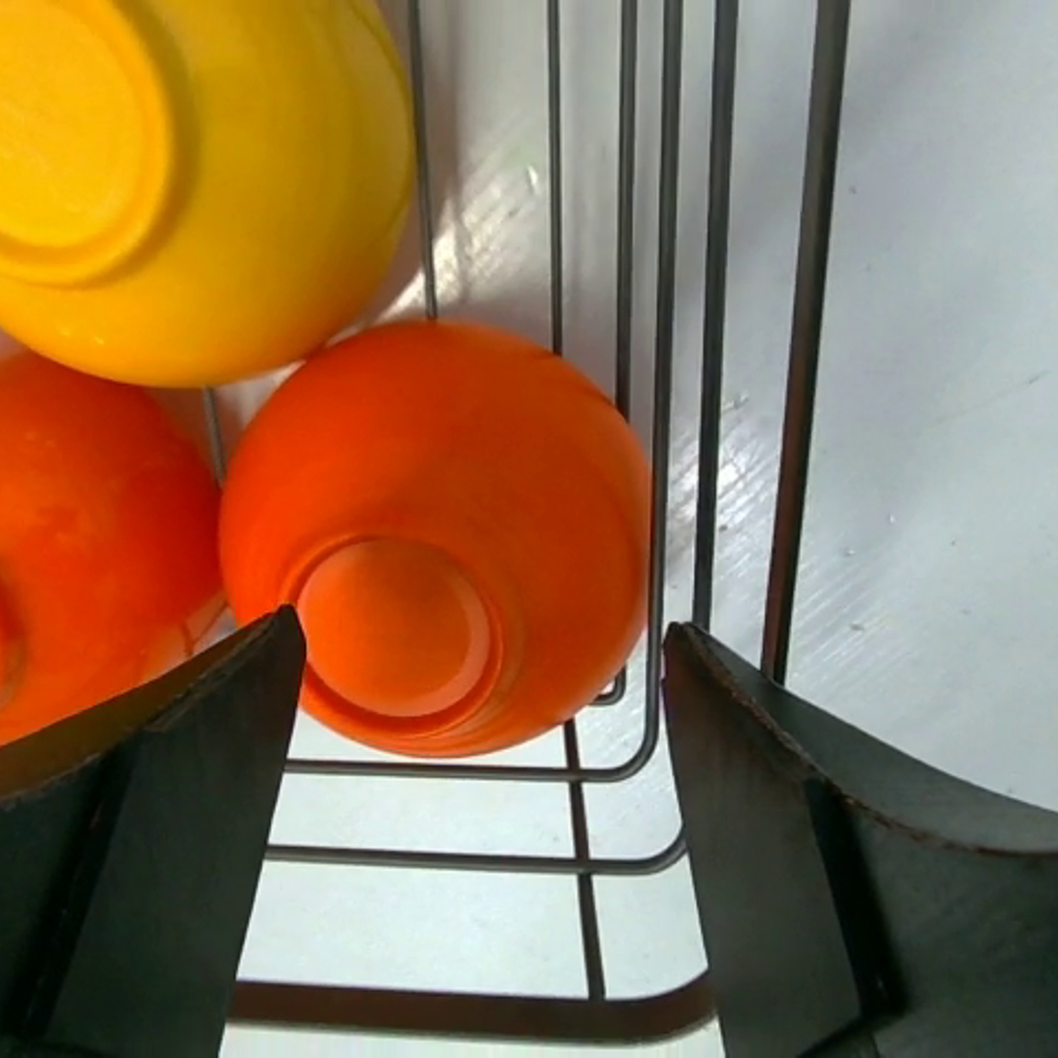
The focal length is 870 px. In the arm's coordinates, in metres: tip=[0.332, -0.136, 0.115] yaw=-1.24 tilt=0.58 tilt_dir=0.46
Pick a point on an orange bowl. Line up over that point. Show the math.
Orange bowl: at (437, 490)
Spot straight below the gripper: (495, 590)
Gap right in the picture ≈ -0.012 m
Gap up in the picture ≈ 0.019 m
Picture right, in the arm's axes = (cos(yaw), sin(yaw)) = (cos(-1.24), sin(-1.24)) = (0.325, -0.946)
Picture up, in the arm's axes = (-sin(yaw), cos(yaw)) = (0.946, 0.325)
Move = gap right · picture right + gap up · picture up = -0.012 · (0.325, -0.946) + 0.019 · (0.946, 0.325) = (0.014, 0.018) m
Target = tip + move = (0.332, -0.136) + (0.014, 0.018) = (0.346, -0.118) m
Length of the move = √(0.014² + 0.018²) = 0.023 m
Already lined up (within 0.02 m)? 0.023 ≥ 0.02, so no
